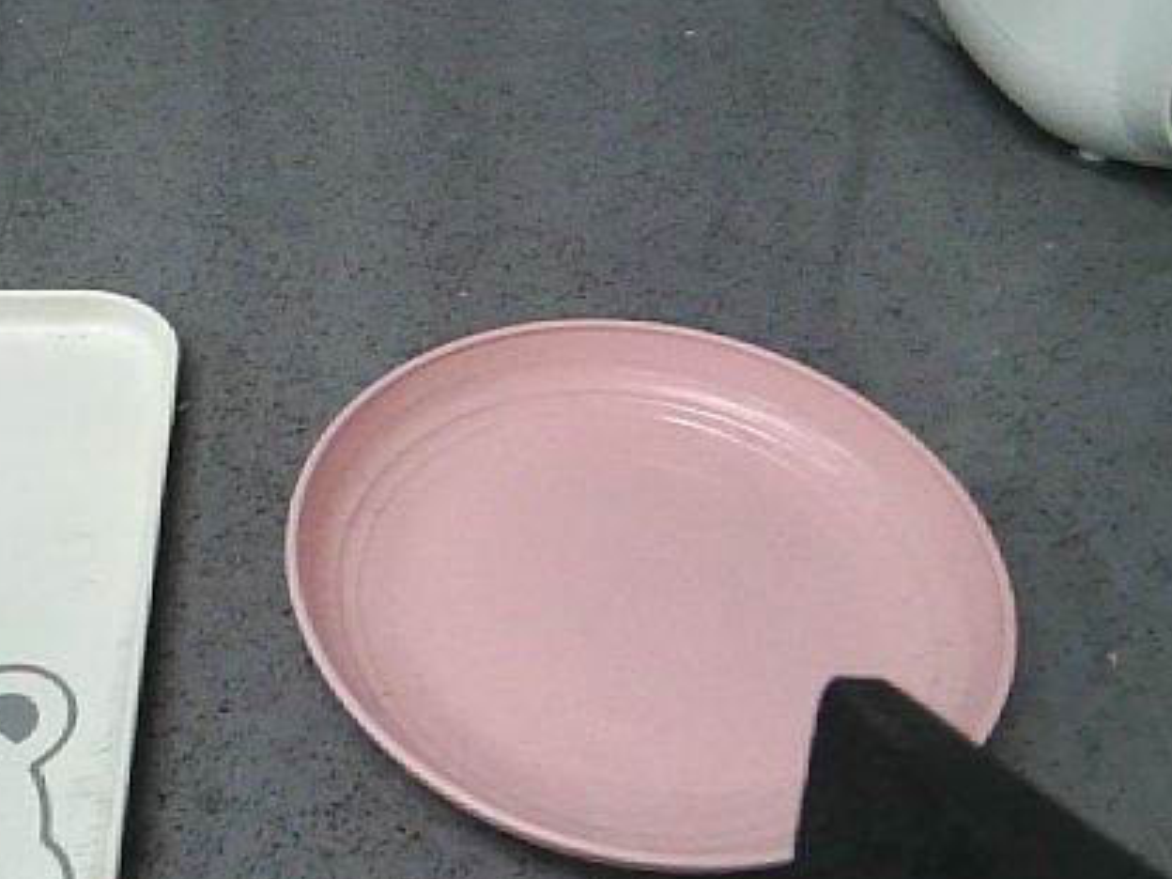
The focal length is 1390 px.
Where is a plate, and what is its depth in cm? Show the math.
Pixel: (595, 553)
Edge pixels: (291, 595), (1010, 595)
Size in the image = 1010 − 291 = 719 px
Physical size ≈ 19.4 cm
Depth = focal length × physical size ÷ size in the image = 1390 × 19.4 ÷ 719 = 37.5 cm
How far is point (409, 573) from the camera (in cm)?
40.7
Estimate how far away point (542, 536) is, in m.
0.420
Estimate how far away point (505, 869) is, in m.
0.346
